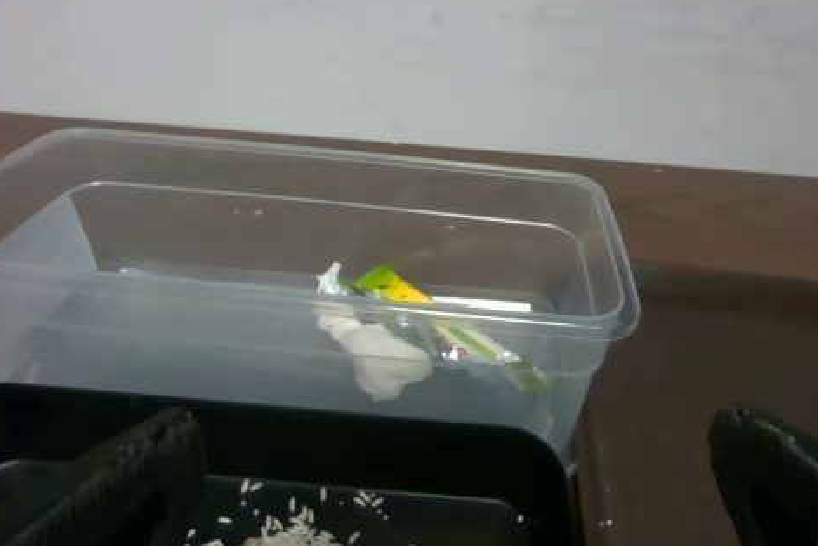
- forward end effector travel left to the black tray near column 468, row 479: 11.3 cm
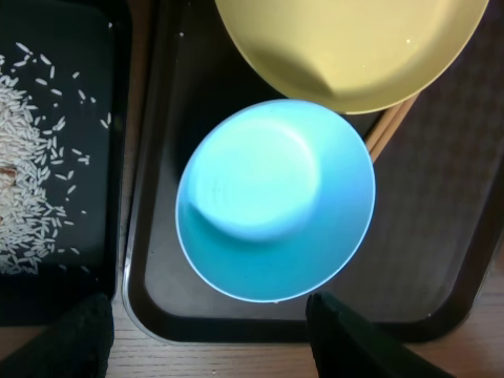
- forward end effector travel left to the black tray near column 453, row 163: 17.8 cm
